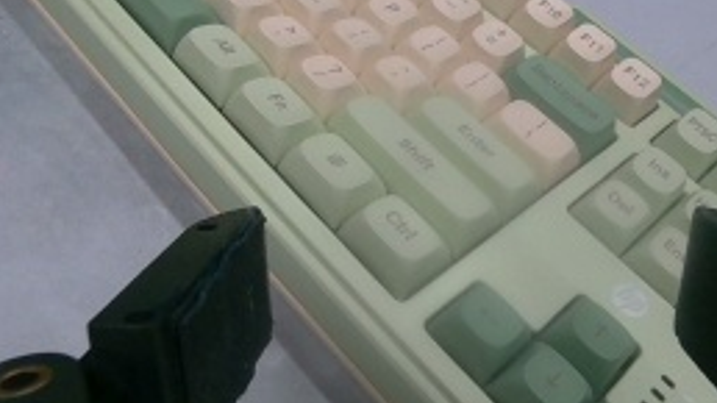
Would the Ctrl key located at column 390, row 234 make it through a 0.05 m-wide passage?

Yes.

